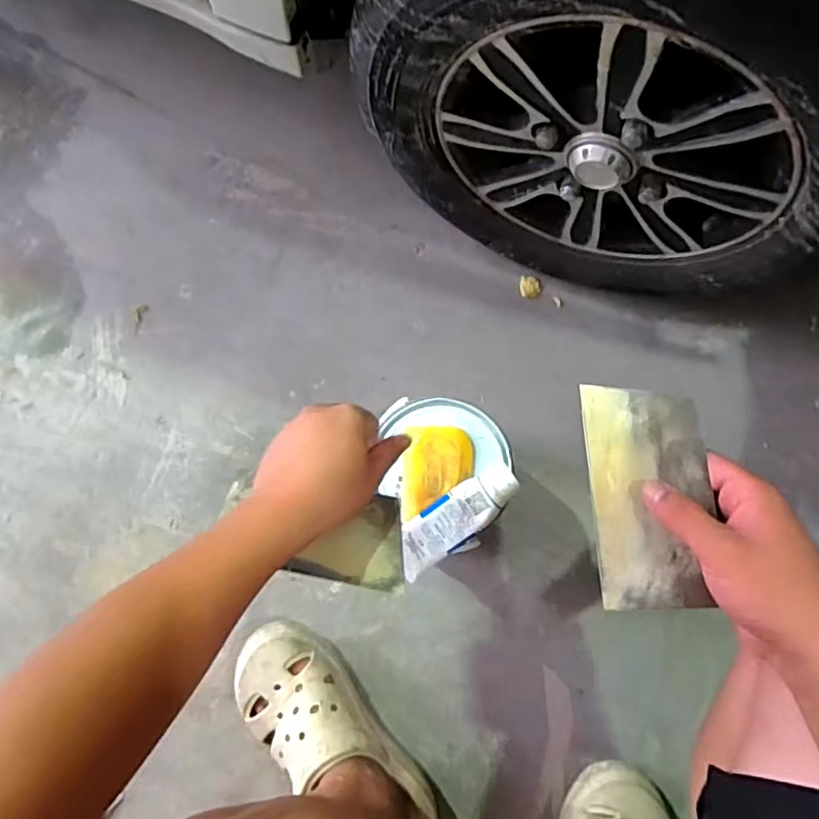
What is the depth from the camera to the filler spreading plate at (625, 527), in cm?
39.8
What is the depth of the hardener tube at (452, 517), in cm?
58.4
